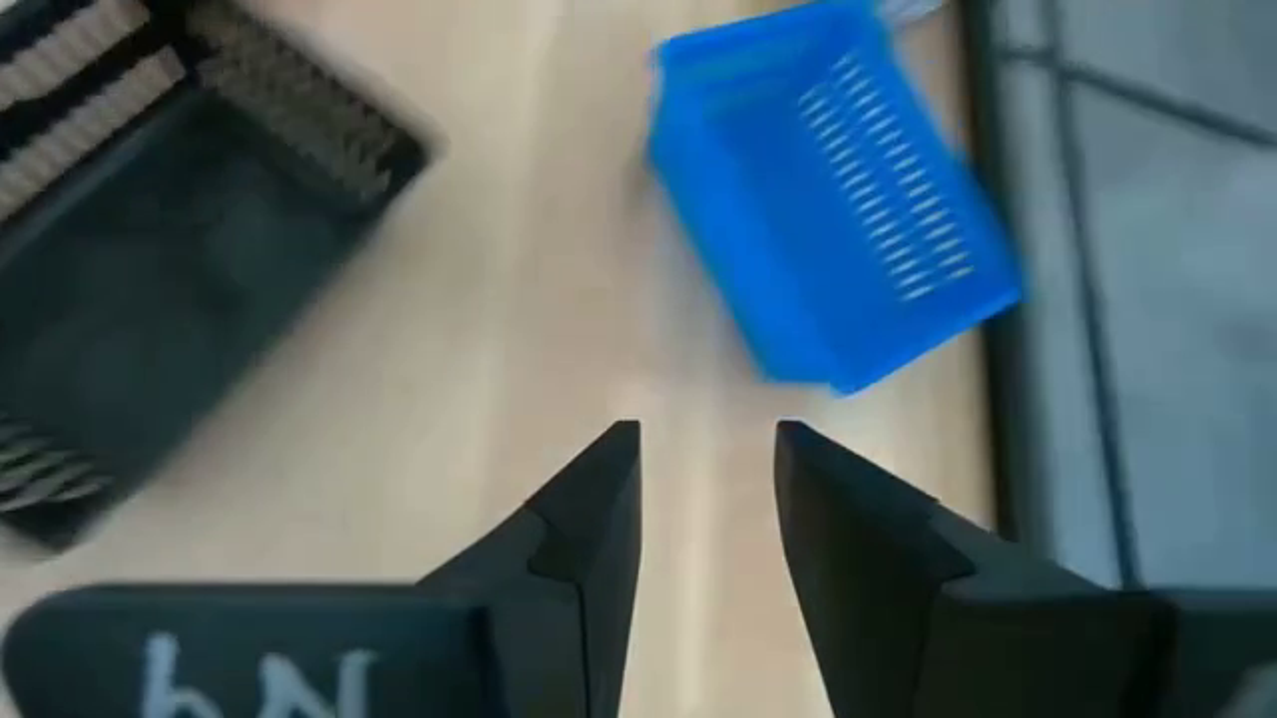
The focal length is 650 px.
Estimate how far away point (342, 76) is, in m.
0.204
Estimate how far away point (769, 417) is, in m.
0.282
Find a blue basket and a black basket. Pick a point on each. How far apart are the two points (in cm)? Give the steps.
Blue basket: at (839, 190), depth ≈ 32.0 cm
Black basket: at (162, 260), depth ≈ 21.7 cm
Gap across the image ≈ 26.7 cm
Depth gap = 32.0 − 21.7 = 10.3 cm
Distance = √(gap across the image² + depth gap²) = √(26.7² + 10.3²) = 28.6 cm
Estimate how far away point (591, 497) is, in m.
0.079
